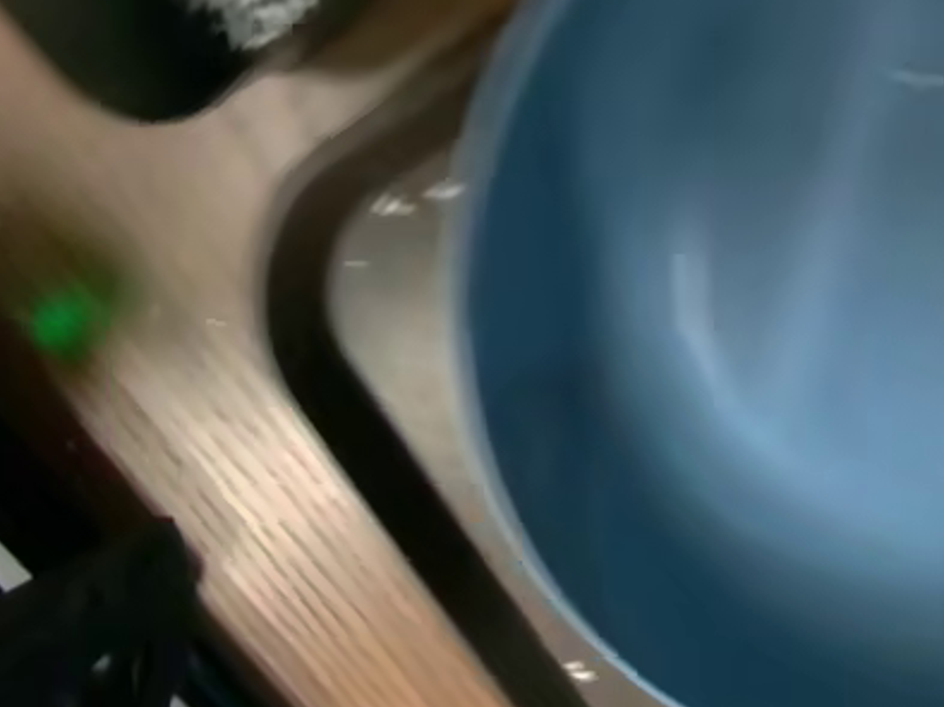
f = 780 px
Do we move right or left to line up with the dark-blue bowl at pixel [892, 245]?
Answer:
right
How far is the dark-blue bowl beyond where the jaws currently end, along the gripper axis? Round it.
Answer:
9 cm
